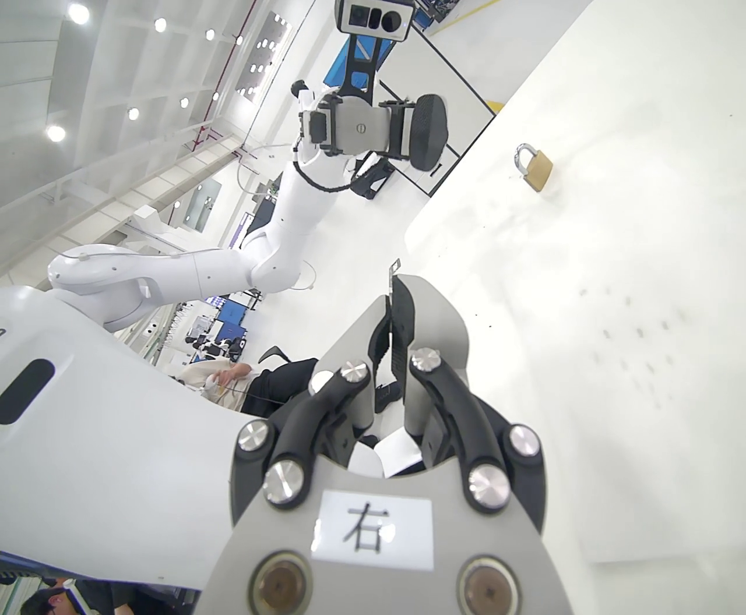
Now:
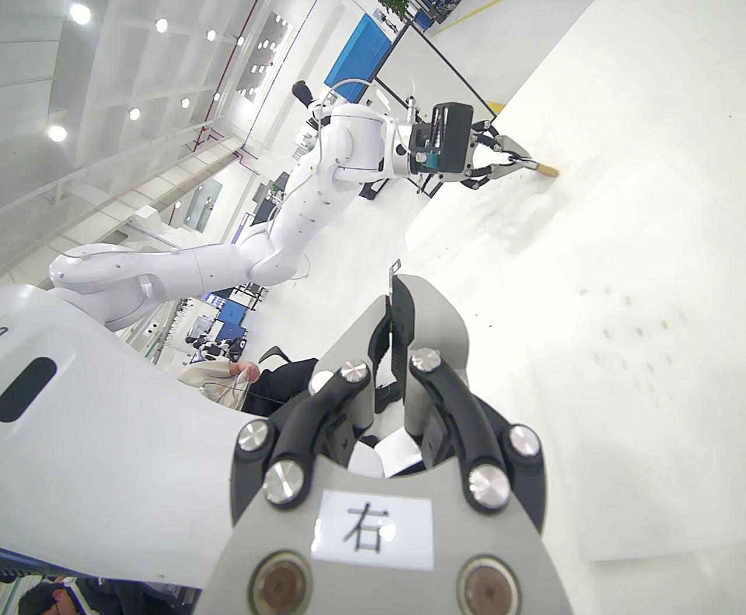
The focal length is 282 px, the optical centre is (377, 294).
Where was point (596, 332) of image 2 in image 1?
[596, 333]
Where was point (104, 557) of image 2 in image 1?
[103, 558]
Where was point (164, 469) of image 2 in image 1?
[162, 471]
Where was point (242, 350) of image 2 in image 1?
[241, 350]
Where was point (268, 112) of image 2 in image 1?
[267, 111]
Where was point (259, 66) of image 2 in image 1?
[258, 65]
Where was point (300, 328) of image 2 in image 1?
[300, 327]
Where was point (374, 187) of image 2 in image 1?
[373, 187]
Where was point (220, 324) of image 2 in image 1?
[220, 323]
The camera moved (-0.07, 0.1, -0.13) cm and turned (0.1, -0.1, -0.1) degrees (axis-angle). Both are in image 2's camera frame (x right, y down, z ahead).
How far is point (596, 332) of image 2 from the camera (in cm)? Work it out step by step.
In image 1: (596, 333)
Lens distortion: small
Corrected for the turn = (596, 333) rotated by (-0.1, 0.1, 0.1) degrees = (597, 334)
Shift in y = 334 - 332 = 2 px, too small to triangulate
Depth by eye ~ 24.4 cm
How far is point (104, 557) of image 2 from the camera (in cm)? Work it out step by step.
In image 1: (103, 558)
Lens distortion: too large to triangulate
Depth by eye ~ 23.5 cm
